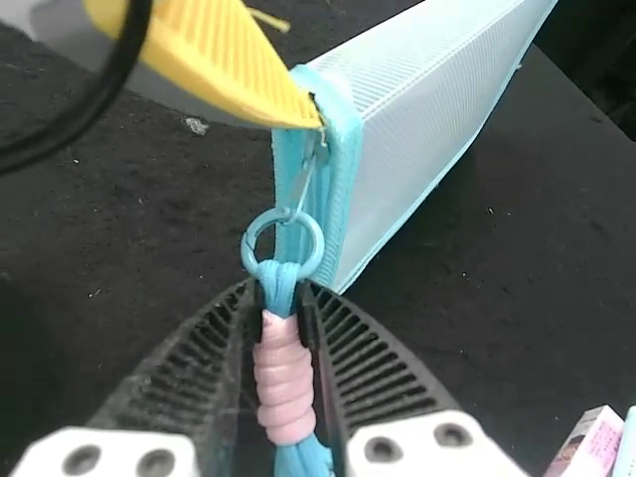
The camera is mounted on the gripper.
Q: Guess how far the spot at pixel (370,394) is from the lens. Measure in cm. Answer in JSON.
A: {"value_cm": 8.9}
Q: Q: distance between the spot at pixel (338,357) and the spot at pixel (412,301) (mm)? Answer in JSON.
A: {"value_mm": 158}
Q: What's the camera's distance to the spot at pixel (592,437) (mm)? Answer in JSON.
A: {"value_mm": 232}
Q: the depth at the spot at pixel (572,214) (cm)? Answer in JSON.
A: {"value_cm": 32.4}
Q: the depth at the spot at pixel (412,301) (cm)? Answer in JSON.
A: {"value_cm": 24.8}
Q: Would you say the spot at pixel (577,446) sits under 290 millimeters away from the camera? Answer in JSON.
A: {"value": true}
